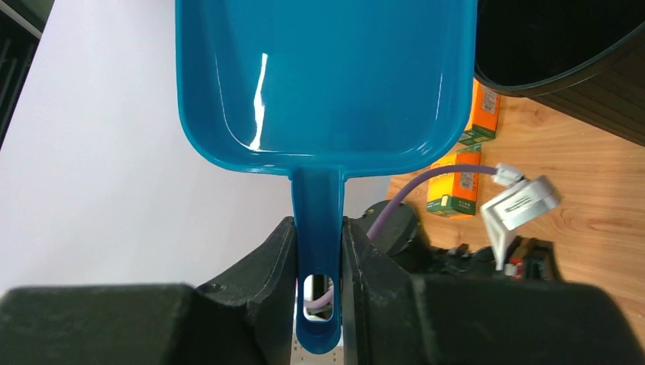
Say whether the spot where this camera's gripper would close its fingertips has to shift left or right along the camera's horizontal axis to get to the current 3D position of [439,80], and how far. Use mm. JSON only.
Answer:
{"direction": "right", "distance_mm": 56}

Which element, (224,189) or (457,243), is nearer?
(457,243)

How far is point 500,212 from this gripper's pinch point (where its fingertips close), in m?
0.182

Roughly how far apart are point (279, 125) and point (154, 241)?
2.666 feet

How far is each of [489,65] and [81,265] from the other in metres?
0.932

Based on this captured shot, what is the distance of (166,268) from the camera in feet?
2.749

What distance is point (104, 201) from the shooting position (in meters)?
0.786

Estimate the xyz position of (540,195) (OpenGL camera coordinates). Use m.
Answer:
(0.164, -0.011, -0.239)

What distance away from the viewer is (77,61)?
0.757 m

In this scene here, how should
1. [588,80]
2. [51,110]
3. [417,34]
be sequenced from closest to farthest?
[417,34]
[588,80]
[51,110]

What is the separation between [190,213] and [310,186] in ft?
2.632

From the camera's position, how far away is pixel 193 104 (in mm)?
137

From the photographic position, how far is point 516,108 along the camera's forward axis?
2.114 ft

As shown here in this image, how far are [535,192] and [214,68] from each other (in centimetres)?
23.6

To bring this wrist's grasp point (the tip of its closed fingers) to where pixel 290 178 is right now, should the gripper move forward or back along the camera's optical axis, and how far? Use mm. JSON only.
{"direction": "back", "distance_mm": 21}

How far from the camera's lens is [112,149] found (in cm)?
78.8

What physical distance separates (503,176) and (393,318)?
28.0 cm

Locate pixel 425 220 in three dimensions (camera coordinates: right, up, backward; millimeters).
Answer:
(258, -98, -791)

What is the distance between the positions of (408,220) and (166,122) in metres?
0.739

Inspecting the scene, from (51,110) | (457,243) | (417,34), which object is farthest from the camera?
(51,110)

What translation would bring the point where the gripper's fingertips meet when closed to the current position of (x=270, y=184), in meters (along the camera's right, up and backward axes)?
(-0.131, 0.008, -0.770)

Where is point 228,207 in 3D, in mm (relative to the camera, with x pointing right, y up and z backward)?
(-245, -74, -883)

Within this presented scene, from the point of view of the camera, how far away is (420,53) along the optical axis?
0.136m

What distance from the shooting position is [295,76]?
141 mm

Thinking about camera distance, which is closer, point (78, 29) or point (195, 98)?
point (195, 98)

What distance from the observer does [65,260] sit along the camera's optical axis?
0.764 m

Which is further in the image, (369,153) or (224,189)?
(224,189)
